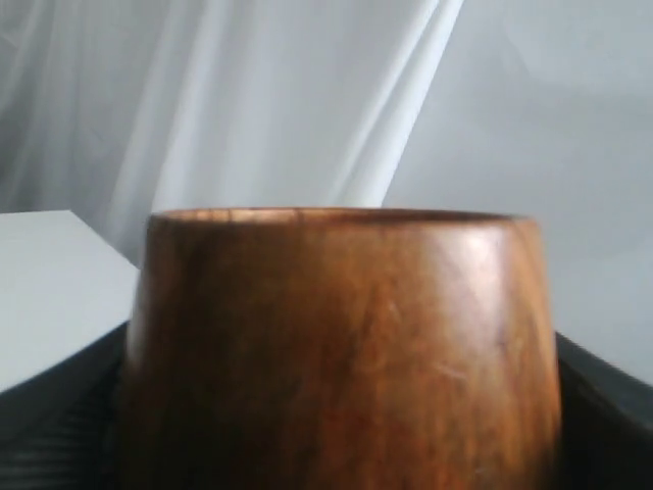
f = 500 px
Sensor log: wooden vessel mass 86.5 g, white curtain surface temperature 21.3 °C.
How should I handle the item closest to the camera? Grip its sides gently and keep it upright.
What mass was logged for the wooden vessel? 86.5 g
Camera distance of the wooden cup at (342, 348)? It's roughly 65 mm from the lens.
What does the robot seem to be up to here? Probably grasping or moving a wooden vessel.
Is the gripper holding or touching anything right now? It seems to have a brown wooden vessel between its dark, blurry jaws, though actual contact is hard to confirm.
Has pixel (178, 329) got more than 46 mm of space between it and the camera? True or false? true
